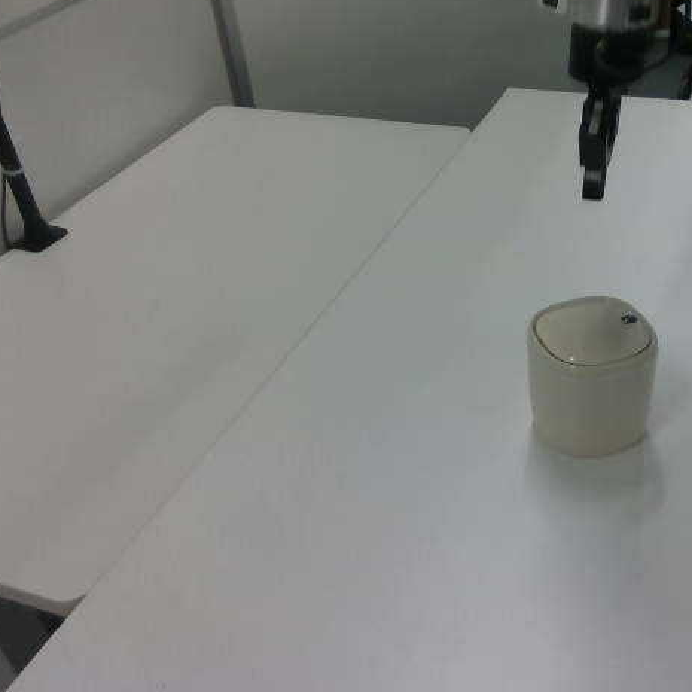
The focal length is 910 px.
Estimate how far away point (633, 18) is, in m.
0.849
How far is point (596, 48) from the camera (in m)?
0.871
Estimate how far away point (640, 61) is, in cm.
88.7
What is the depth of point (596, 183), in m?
0.958
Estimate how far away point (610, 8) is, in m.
0.844
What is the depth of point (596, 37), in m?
0.867
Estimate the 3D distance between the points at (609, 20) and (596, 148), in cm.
12.2
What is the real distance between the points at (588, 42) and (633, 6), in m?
0.053
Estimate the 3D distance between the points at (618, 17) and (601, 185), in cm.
18.1
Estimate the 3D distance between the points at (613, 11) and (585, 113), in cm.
11.0
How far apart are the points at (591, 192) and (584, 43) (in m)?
0.158
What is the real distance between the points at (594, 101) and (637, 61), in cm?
5.5
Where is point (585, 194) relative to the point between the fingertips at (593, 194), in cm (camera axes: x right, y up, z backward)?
-0.9, -0.1, 0.6
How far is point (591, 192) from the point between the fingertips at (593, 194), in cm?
1.5
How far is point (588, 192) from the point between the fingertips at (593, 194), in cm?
1.5
